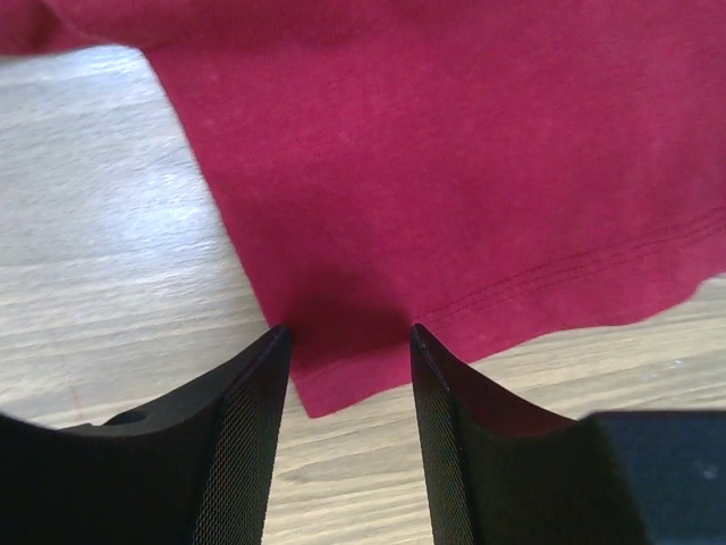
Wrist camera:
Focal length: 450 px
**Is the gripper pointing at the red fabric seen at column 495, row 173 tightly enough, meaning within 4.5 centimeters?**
No.

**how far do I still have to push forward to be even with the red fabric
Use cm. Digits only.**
3.0

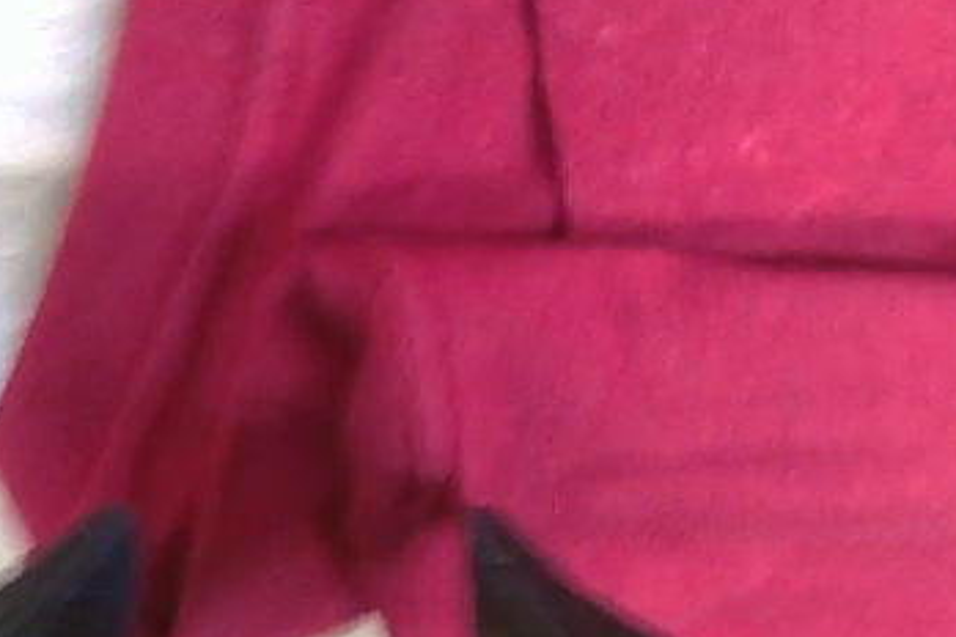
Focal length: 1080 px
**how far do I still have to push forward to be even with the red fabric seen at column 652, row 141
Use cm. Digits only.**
5.2

